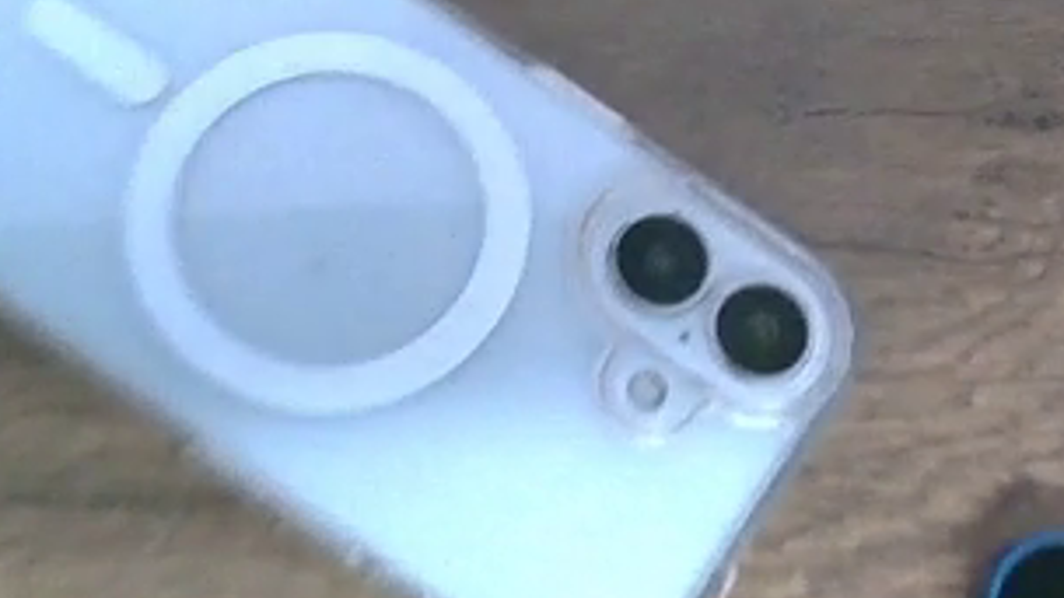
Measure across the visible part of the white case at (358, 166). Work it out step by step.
True span ≈ 7.2 cm
Edge pixels: (181, 429), (461, 15)
Span in pixels = √((461 - 181)² + (429 - 15)²) = 500 px
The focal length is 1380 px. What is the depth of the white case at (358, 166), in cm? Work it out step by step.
Depth = focal length · true span / span in pixels = 1380 · 7.2 / 500 = 19.9 cm
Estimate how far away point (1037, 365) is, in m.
0.218
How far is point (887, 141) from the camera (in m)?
0.224
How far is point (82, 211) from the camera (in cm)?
19.0
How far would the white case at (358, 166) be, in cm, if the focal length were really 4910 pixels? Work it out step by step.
Depth = focal length · true span / span in pixels = 4910 · 7.2 / 500 = 70.7 cm
